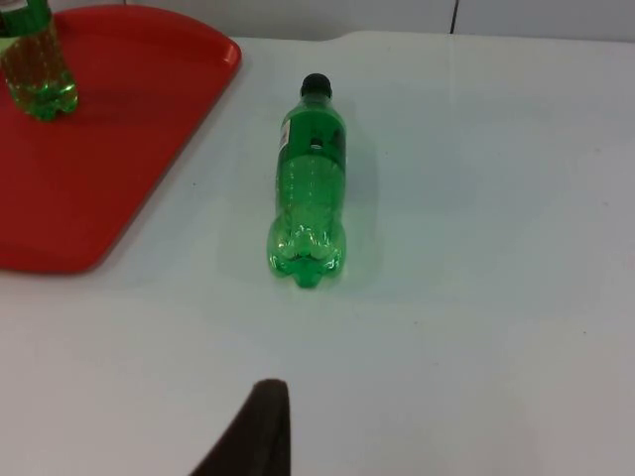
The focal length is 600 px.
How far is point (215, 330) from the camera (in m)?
0.458
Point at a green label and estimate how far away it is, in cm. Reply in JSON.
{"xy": [312, 133], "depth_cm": 51.5}
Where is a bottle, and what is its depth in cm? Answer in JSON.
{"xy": [308, 238], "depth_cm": 45.0}
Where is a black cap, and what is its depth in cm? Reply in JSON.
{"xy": [316, 83], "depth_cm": 59.6}
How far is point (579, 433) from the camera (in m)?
0.403
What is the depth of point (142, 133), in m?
0.606
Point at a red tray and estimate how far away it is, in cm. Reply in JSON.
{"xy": [153, 68], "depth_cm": 67.8}
